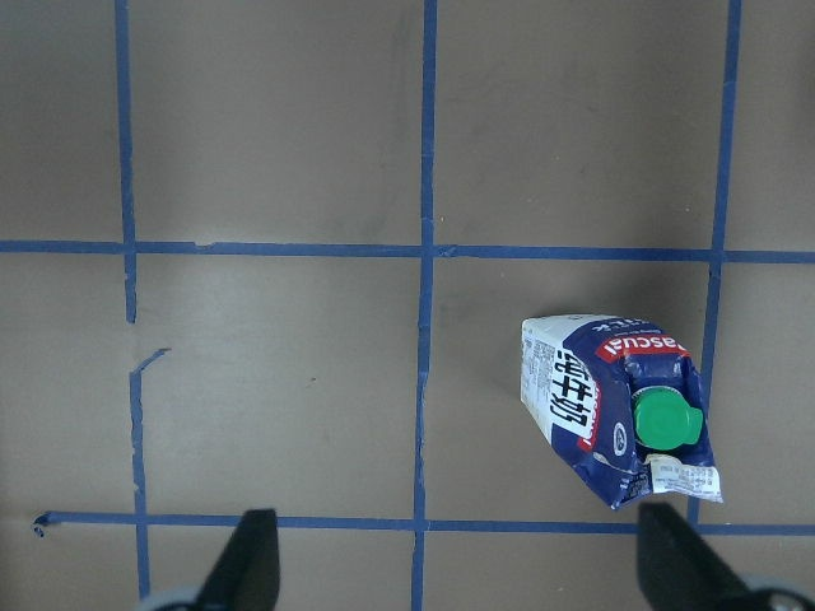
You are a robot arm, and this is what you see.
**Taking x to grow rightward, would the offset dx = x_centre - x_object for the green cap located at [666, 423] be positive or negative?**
Negative.

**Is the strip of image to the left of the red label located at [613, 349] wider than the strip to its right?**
Yes.

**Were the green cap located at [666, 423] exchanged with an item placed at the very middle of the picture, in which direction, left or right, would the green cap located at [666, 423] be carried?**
Left.

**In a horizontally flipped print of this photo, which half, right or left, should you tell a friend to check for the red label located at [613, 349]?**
Left.

